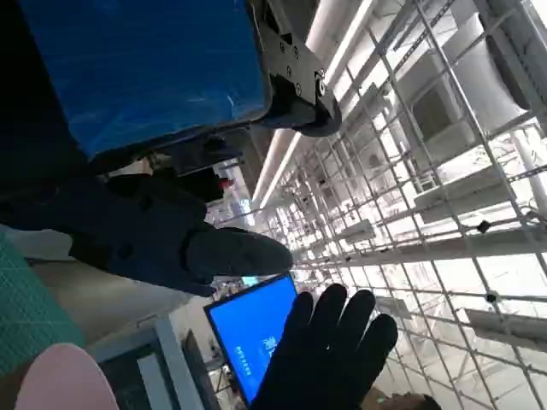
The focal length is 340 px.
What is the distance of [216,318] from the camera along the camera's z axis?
118.6 cm

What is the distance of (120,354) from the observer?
3.201ft

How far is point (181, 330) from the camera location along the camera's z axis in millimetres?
1098

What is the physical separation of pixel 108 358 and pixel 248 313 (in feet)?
1.526

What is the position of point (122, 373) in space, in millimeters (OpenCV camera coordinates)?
(-434, 483, 962)

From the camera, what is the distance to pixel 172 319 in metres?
1.035

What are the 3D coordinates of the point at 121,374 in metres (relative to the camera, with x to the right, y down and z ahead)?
(-0.436, 0.485, 0.961)

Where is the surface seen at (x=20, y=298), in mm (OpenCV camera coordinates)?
(-336, 122, 443)

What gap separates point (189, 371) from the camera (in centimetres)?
103.0

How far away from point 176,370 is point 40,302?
61.4 cm

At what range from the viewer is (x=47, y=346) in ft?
1.535

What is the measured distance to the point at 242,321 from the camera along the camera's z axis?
121.0cm

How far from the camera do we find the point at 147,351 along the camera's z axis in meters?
0.997

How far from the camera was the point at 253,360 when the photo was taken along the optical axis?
1209 mm
